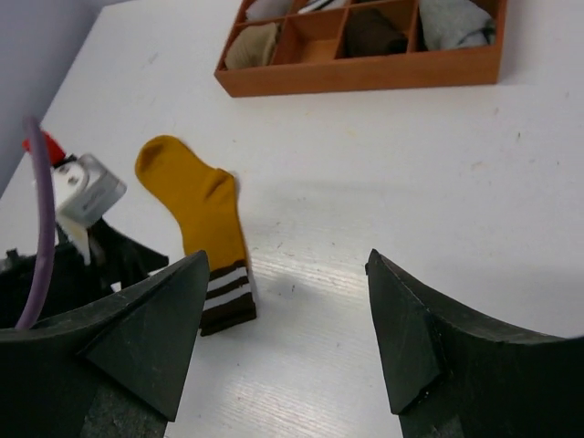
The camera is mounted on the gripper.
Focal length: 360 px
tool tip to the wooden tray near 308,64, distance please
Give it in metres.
approximately 0.339 m

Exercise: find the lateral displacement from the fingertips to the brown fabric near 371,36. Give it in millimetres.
right 84 mm

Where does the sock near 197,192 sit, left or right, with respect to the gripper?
left

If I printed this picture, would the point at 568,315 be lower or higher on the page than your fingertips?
lower

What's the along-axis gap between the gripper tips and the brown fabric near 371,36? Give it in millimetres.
approximately 330 mm

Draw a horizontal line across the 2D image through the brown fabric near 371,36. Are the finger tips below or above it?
below

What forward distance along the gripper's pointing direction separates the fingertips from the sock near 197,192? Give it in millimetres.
approximately 251 mm

